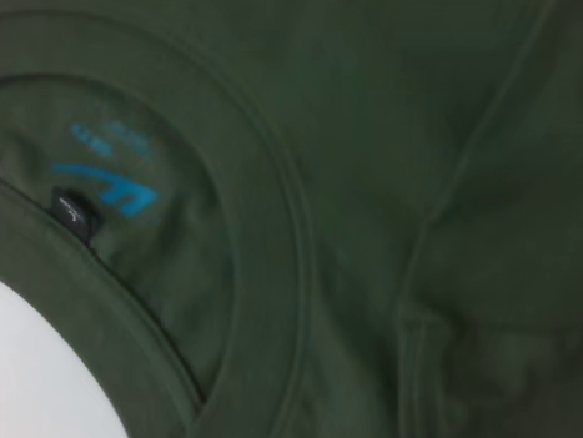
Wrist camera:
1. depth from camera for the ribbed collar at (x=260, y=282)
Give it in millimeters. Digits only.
230
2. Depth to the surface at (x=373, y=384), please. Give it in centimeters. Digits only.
22.1
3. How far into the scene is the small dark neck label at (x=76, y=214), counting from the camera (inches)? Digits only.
9.6
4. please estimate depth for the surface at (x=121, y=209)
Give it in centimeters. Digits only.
24.0
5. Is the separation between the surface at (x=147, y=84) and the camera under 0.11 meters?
no
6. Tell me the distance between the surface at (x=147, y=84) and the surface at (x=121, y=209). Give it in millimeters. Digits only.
40
